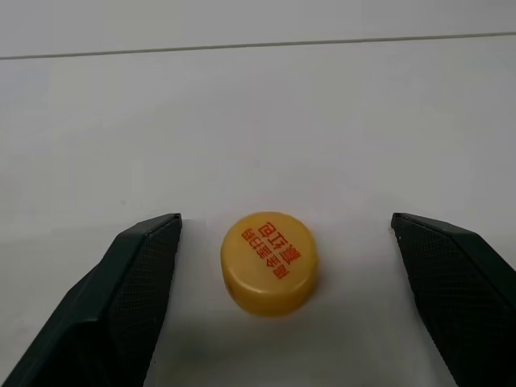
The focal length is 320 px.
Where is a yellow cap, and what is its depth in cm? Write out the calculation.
Location: (269, 260)
Edge pixels: (269, 212), (269, 315)
Apparent span = 315 - 212 = 103 px
Physical span ≈ 2.8 cm
Depth = focal length · physical span / apparent span = 320 · 2.8 / 103 = 8.7 cm
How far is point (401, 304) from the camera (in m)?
0.09
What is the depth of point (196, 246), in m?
0.10
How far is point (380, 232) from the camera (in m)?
0.10
